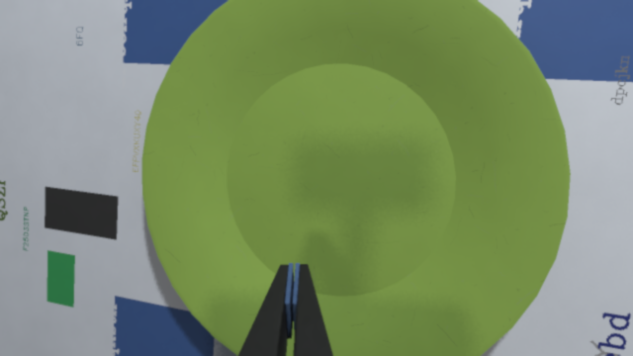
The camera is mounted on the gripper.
wrist cam: pixel 160,350 above or below the jaws' center line, how far
In cm, please. No need to be exact. -> 16 centimetres down
wrist cam: pixel 630,21 above or below the jaws' center line, how far
In cm, please. No need to be exact. -> 9 centimetres up
how far do I still have to push forward to be even with the plate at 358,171
In cm, please. No need to be exact. -> 12 centimetres
From the fingertips, how far forward (along the gripper axis) is pixel 160,350, in cm? No need to be exact. -> 11 centimetres
What's the horizontal offset of the plate from the tool tip in this view, in cm? No need to be exact. -> 4 centimetres to the right
How far must I translate sideways so my jaws align with pixel 630,21, in cm? No need to be exact. -> 18 centimetres to the right
Align with pixel 171,181: left or right? -> Left
After a 6 centimetres push forward along its pointing axis, is the end effector still shy of pixel 171,181? Return a boolean. -> True
